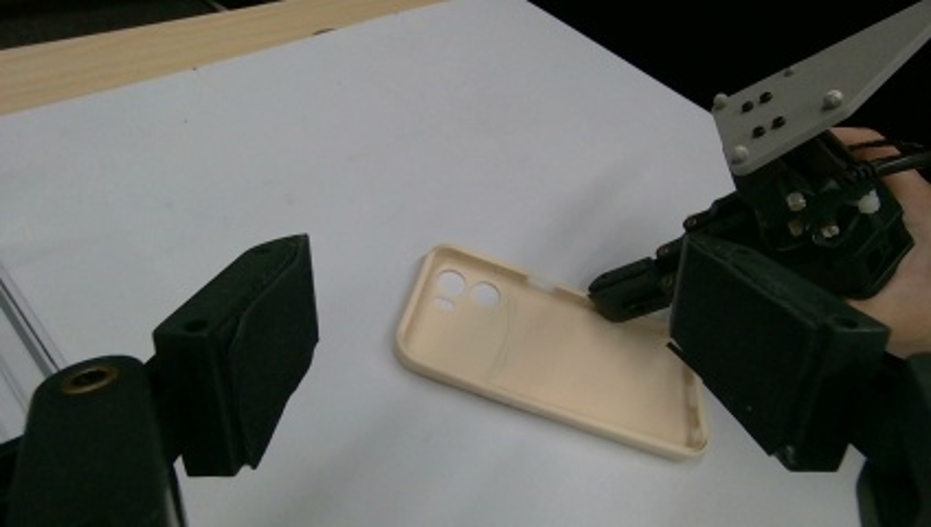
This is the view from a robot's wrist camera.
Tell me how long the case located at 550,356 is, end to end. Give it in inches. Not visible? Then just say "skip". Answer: 7 inches
